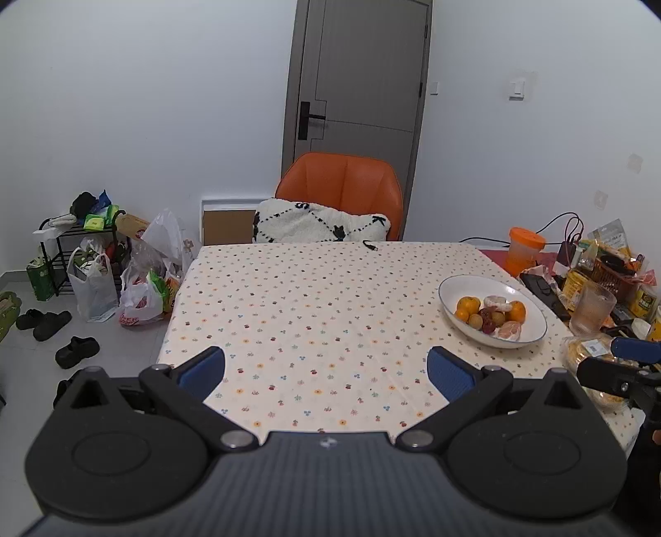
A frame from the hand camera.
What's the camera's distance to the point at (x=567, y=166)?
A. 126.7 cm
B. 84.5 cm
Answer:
B. 84.5 cm
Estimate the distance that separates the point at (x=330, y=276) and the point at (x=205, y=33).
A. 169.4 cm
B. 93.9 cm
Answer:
A. 169.4 cm
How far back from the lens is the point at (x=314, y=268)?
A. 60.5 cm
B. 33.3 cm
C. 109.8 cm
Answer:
A. 60.5 cm
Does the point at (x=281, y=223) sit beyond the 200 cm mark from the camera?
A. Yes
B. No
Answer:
B. No
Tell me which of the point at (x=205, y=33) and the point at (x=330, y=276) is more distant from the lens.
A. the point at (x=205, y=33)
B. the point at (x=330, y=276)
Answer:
A. the point at (x=205, y=33)
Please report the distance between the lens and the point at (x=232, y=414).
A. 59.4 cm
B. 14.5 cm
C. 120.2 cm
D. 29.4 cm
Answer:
D. 29.4 cm
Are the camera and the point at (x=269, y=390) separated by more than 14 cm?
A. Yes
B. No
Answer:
A. Yes
